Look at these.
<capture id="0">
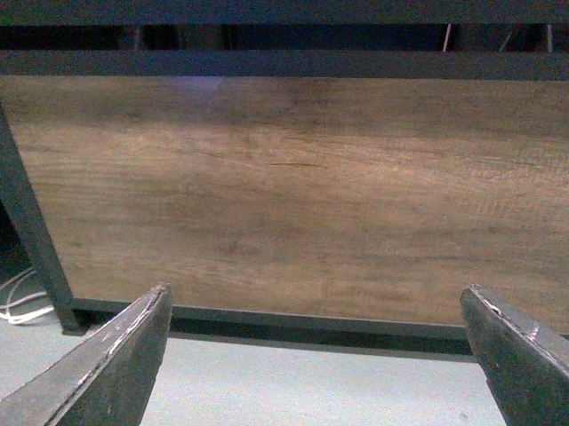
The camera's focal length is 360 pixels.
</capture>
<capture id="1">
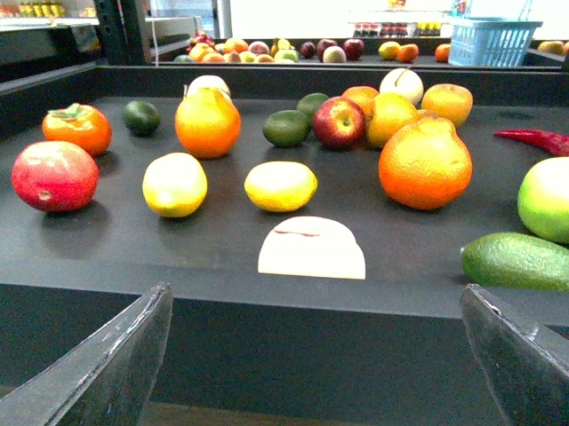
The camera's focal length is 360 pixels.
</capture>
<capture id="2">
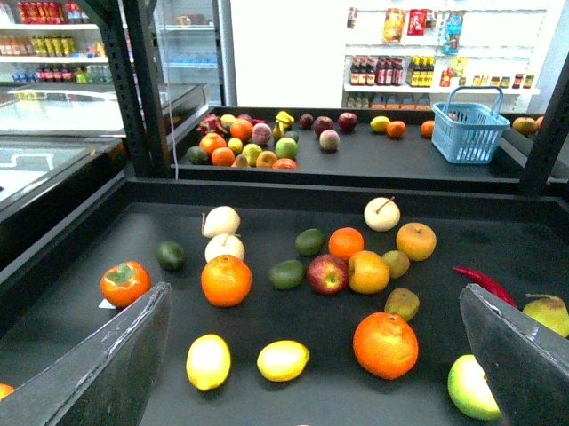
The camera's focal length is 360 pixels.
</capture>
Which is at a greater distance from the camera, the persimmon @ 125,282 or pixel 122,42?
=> Pixel 122,42
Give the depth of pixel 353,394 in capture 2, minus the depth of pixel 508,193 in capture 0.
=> 8.0 centimetres
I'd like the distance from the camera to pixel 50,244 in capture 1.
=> 34.9 centimetres
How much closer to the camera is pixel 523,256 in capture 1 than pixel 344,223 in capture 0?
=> 25.7 centimetres
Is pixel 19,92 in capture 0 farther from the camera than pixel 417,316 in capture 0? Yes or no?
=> No
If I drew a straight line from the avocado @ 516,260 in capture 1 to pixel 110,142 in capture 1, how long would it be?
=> 60.9 centimetres
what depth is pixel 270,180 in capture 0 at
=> 47.6 centimetres
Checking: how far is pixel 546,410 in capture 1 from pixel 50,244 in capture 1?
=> 39.8 centimetres
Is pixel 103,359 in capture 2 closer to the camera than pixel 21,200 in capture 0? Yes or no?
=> Yes
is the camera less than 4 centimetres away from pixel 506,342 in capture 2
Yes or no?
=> No
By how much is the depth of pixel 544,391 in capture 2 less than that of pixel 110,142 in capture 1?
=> 53.5 centimetres
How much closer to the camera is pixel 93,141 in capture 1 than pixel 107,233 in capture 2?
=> 41.1 centimetres
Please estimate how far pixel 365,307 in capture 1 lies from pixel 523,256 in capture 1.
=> 15.1 centimetres
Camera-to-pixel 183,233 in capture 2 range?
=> 93.3 centimetres
